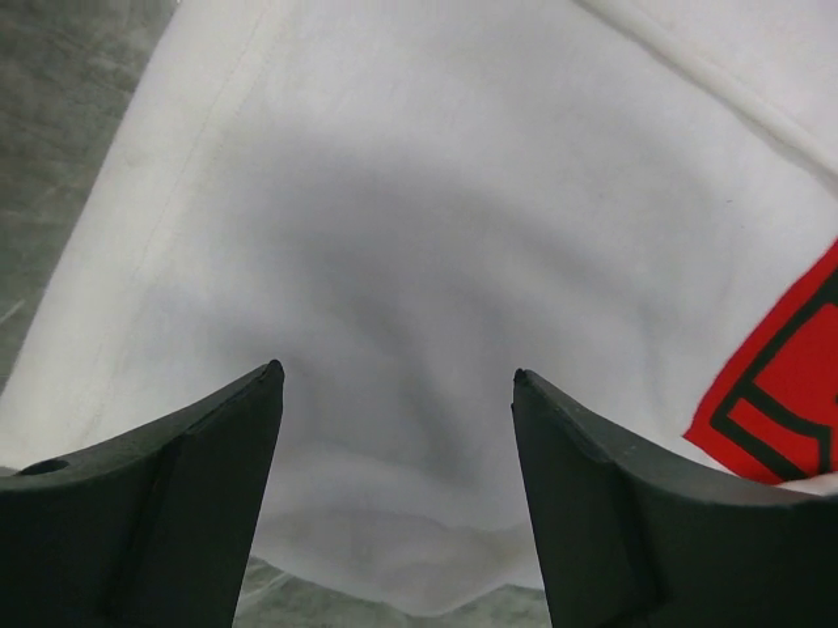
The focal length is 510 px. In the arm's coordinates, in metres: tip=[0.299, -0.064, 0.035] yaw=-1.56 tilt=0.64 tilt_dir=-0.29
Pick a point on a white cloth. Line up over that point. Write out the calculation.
White cloth: pixel (411, 202)
Spot straight below the gripper: (384, 350)
Error right in the picture ≈ 0.009 m
Error up in the picture ≈ 0.049 m
Picture right, in the arm's axes = (cos(yaw), sin(yaw)) = (cos(-1.56), sin(-1.56)) = (0.011, -1.000)
Picture up, in the arm's axes = (-sin(yaw), cos(yaw)) = (1.000, 0.011)
Move = error right · picture right + error up · picture up = 0.009 · (0.011, -1.000) + 0.049 · (1.000, 0.011) = (0.049, -0.008) m
New position = tip + move = (0.299, -0.064) + (0.049, -0.008) = (0.348, -0.072) m
Distance to move = √(0.049² + (-0.008)²) = 0.050 m
Lined up before moving (within 0.02 m)? 0.050 ≥ 0.02, so no
